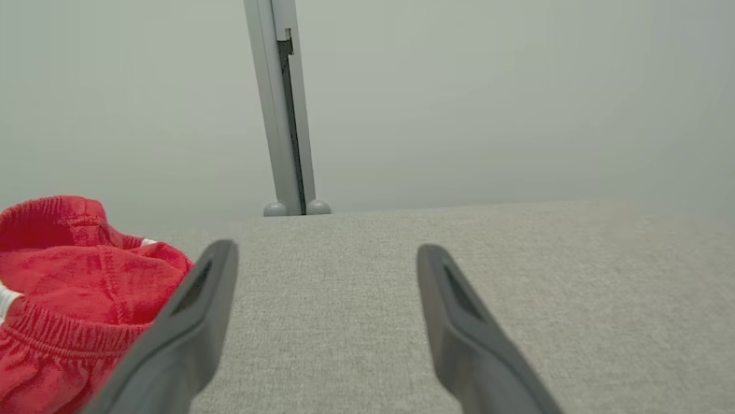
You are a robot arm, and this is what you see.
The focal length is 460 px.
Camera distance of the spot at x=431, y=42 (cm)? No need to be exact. 62
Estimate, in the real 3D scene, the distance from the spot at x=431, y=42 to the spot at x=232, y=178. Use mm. 351
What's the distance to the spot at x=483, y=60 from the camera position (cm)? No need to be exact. 63
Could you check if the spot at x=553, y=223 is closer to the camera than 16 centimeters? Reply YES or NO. NO
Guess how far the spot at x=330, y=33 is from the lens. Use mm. 616
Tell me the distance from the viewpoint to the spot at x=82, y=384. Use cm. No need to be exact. 20
